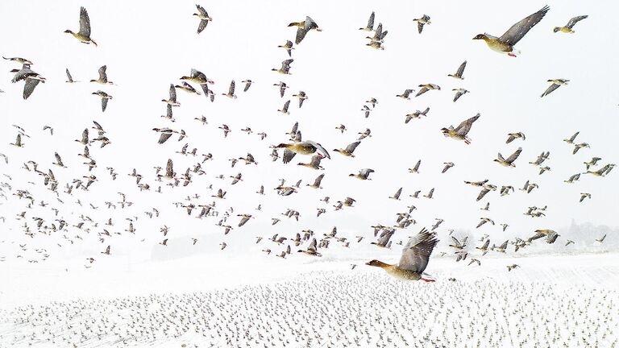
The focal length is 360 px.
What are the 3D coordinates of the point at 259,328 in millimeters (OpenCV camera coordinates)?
(-2296, 7149, 16688)

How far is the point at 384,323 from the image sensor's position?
15711 mm

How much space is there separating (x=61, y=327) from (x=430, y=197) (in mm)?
20536

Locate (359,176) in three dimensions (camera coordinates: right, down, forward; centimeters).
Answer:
(165, 7, 1202)

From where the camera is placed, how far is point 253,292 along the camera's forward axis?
24.5 metres

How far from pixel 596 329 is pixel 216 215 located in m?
18.1

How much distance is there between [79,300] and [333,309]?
2000 cm

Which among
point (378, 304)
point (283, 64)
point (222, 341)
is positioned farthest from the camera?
point (378, 304)

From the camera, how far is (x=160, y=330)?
17688 mm

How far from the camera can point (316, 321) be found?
17.0 meters

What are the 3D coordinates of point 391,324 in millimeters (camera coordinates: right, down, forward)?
(3596, 6607, 15836)

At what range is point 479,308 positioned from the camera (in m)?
17.4

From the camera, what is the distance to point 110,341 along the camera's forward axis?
17.0 metres

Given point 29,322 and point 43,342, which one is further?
point 29,322

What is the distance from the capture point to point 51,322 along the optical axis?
20641 millimetres

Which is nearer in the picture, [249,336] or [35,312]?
[249,336]

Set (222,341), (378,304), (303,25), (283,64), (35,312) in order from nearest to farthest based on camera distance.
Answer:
(303,25)
(283,64)
(222,341)
(378,304)
(35,312)

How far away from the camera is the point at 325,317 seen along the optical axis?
17.4 meters

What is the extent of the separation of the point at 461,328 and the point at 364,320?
13.6 ft

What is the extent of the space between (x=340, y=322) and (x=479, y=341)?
581 centimetres

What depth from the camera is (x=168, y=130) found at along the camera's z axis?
13.0 meters

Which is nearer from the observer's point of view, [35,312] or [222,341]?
[222,341]

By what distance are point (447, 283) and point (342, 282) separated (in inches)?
280
